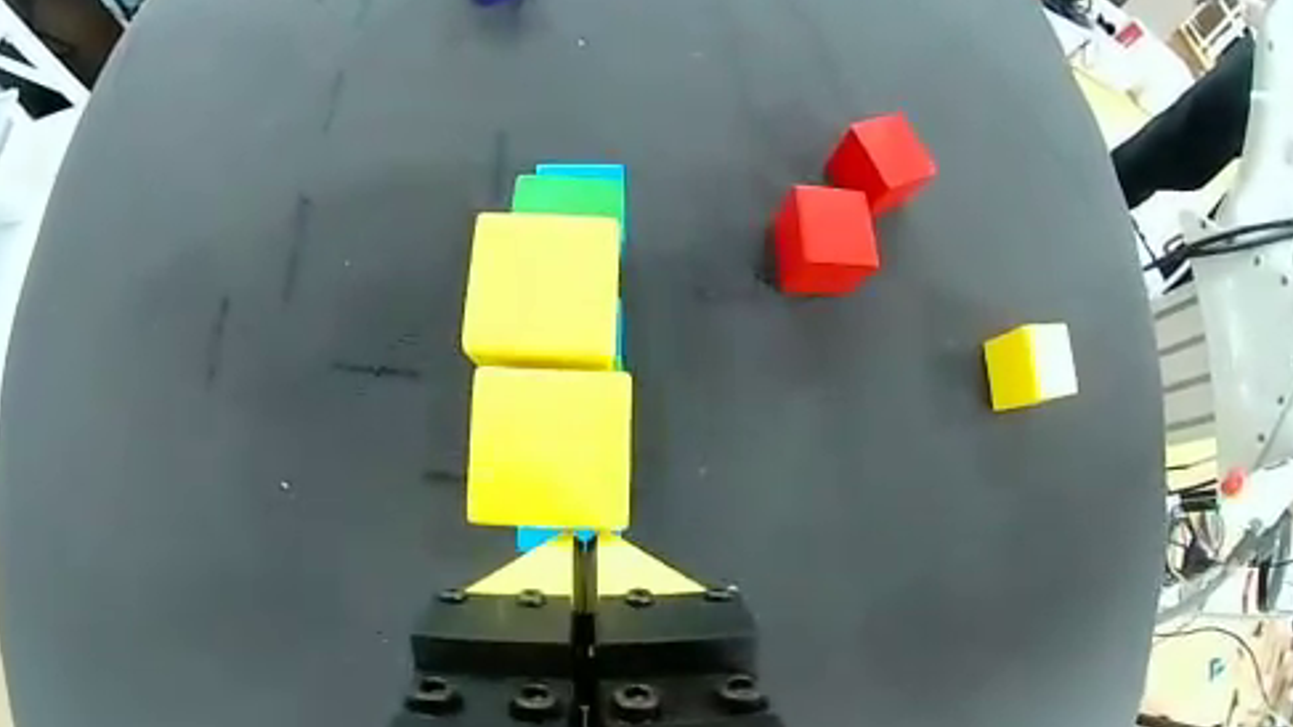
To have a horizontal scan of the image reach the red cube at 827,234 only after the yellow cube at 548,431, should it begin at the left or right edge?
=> left
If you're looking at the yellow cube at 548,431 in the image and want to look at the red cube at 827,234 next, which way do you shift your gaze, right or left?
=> right
